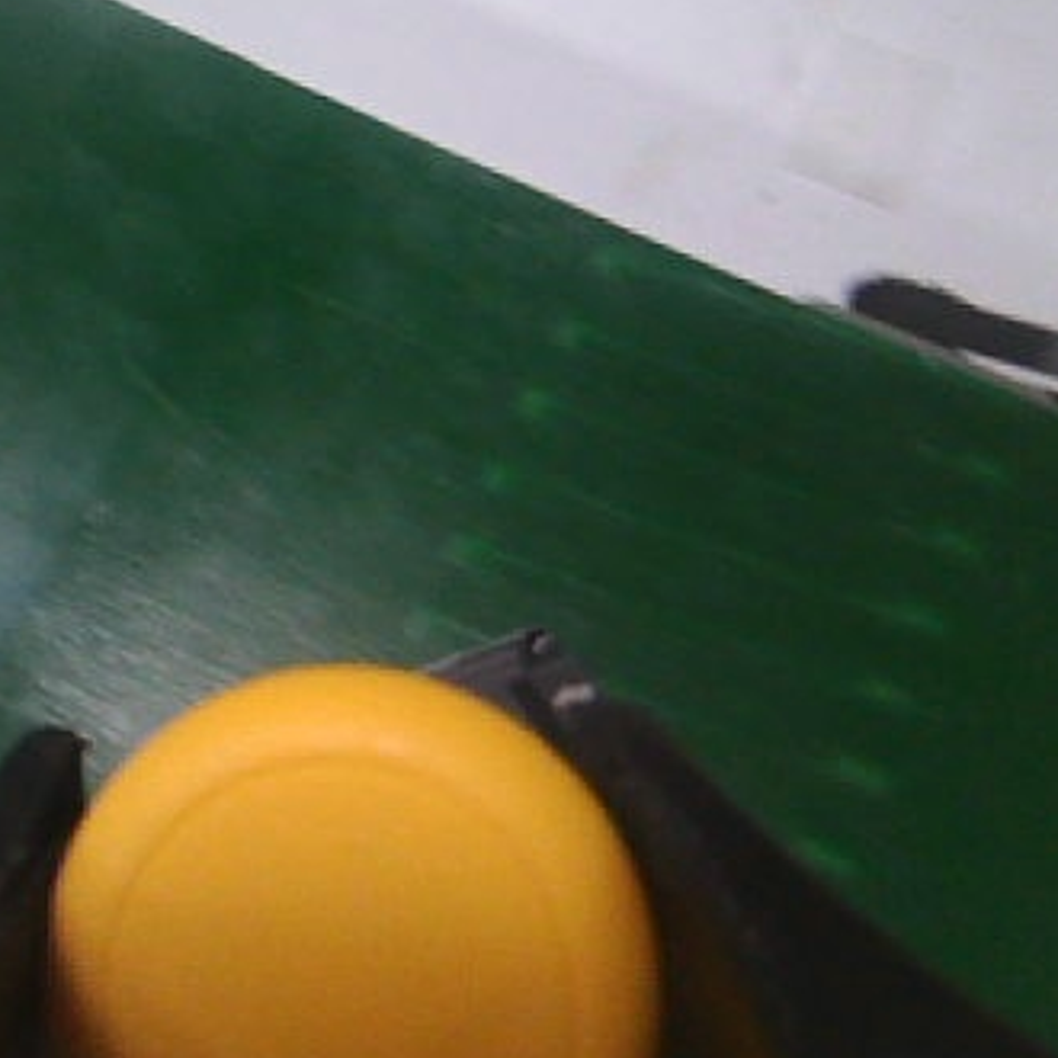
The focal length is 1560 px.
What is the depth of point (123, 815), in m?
0.094
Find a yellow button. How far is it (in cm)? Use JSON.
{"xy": [360, 979], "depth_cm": 8.8}
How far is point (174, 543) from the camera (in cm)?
26.7
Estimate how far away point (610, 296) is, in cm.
28.1
